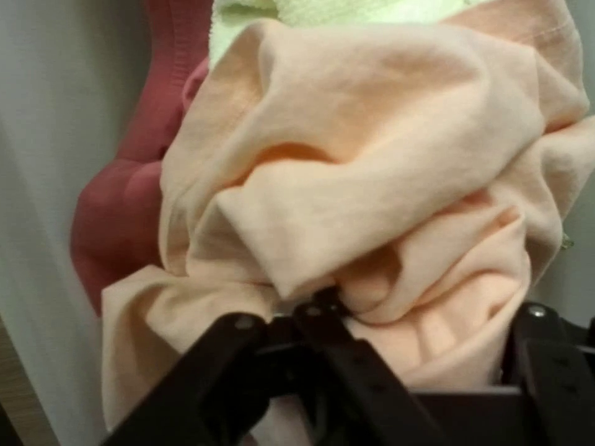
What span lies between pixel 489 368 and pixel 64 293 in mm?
169

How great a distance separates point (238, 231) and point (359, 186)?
0.037m

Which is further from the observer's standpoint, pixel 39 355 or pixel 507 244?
pixel 39 355

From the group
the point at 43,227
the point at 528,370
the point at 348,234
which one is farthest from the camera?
the point at 43,227

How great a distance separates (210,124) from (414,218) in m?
0.080

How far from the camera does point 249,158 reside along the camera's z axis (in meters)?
0.131

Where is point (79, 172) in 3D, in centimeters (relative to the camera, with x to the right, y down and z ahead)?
(-9.8, -2.3, 20.9)

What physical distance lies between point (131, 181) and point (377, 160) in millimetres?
112

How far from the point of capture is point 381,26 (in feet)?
0.392

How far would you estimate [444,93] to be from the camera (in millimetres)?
118

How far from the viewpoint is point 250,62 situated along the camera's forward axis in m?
0.145

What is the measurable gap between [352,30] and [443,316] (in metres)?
0.082

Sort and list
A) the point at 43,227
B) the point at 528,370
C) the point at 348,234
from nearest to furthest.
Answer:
the point at 528,370 → the point at 348,234 → the point at 43,227

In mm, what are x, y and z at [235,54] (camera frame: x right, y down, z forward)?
(-20, -54, 147)

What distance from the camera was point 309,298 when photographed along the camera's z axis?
132mm

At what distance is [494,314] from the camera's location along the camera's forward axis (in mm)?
123

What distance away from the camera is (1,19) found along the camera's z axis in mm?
176

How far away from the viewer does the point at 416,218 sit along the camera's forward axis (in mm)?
118

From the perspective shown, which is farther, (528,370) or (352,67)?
(352,67)

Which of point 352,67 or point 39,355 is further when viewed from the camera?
point 39,355

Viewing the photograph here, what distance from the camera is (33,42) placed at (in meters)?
0.190

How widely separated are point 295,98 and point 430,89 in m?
0.036

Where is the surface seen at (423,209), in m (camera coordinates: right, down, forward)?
(0.033, -0.003, 0.117)
